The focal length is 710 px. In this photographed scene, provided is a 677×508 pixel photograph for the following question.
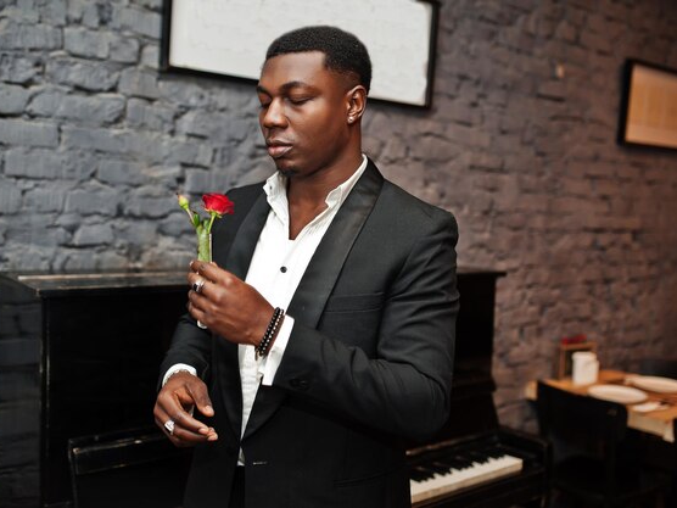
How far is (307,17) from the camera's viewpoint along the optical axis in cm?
280

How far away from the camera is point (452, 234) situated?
1.51 metres

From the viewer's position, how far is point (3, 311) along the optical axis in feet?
7.27

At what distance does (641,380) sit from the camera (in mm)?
3771

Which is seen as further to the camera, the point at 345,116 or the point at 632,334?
the point at 632,334

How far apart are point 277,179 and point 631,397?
252 centimetres

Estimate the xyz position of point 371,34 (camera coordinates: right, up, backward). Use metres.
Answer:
(0.14, 0.92, -2.99)

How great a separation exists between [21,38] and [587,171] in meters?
3.03

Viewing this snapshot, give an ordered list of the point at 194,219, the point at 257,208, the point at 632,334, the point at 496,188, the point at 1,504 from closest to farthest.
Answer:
1. the point at 194,219
2. the point at 257,208
3. the point at 1,504
4. the point at 496,188
5. the point at 632,334

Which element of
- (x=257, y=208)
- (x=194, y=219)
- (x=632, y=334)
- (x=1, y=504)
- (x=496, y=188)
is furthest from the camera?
(x=632, y=334)

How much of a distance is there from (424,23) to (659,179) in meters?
2.20

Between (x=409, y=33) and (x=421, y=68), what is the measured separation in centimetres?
17

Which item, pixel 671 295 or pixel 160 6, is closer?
pixel 160 6

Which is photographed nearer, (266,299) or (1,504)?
(266,299)

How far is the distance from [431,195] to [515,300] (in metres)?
0.83

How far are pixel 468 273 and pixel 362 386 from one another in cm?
155

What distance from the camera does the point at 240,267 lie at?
5.19 ft

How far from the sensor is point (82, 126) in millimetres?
2345

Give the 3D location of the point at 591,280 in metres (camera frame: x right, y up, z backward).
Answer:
(1.48, -0.16, -4.14)

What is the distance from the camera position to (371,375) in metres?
1.32

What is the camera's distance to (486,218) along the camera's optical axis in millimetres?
3570

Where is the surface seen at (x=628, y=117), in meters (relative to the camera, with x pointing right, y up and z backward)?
(1.71, 0.81, -4.17)

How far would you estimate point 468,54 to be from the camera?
3.40 m
